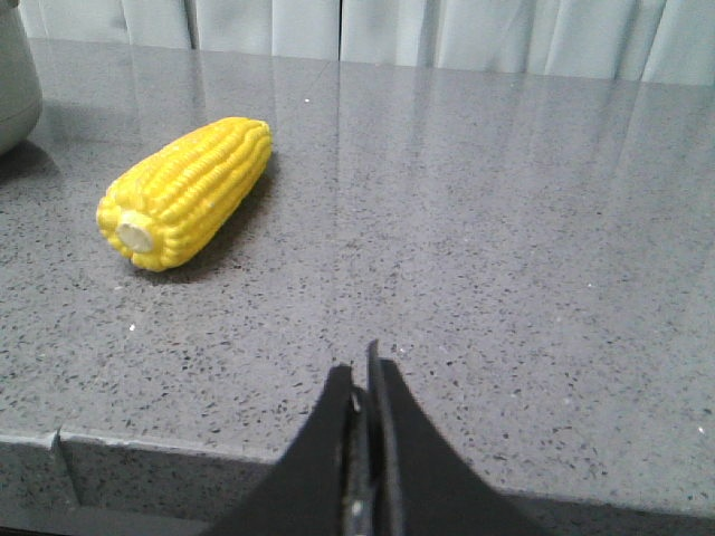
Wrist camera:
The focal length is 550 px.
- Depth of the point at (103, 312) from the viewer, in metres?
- approximately 0.246 m
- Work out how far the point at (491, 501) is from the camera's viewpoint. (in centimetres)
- approximately 6.7 cm
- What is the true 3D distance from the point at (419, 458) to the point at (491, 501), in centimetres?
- approximately 1.3 cm
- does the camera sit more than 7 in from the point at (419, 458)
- nope
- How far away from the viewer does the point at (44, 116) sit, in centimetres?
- approximately 47.4 cm
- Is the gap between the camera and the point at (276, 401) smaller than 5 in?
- nope
